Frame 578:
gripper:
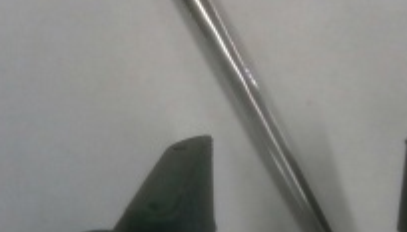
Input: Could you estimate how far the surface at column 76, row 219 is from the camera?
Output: 13.3 cm from the camera.
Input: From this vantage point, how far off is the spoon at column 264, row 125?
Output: 13.5 cm, roughly.
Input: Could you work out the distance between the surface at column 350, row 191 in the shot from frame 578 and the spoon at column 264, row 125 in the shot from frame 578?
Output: Around 3.4 cm, point to point.
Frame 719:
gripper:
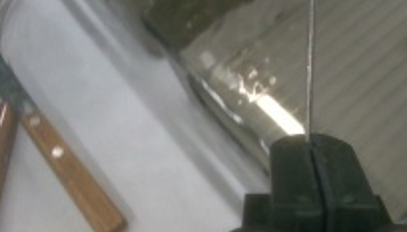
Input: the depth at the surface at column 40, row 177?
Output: It's about 27.8 cm away.
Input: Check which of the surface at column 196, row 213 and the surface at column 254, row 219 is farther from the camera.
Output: I'd go with the surface at column 196, row 213.
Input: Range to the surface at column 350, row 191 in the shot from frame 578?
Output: Close to 13.0 cm.
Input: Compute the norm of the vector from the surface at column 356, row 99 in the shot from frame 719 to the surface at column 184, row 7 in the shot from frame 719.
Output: ~11.1 cm
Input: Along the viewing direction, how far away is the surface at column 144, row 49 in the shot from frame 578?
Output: Depth: 14.1 cm.
